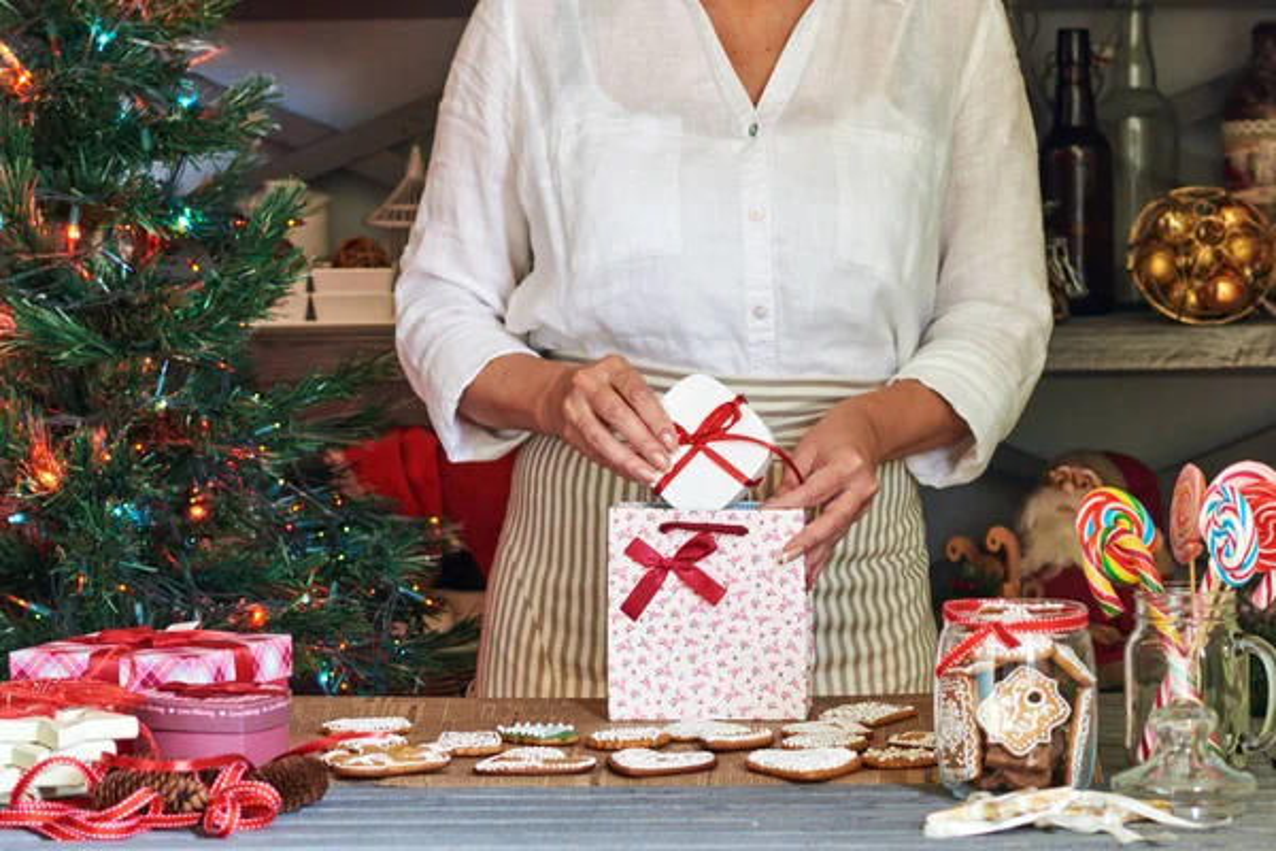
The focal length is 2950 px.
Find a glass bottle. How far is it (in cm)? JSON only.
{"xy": [1079, 184], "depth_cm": 339.4}
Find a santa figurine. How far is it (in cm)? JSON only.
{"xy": [1064, 543], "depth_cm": 332.5}
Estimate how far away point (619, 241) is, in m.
2.474
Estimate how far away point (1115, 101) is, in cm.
354.1
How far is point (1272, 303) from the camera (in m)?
3.357
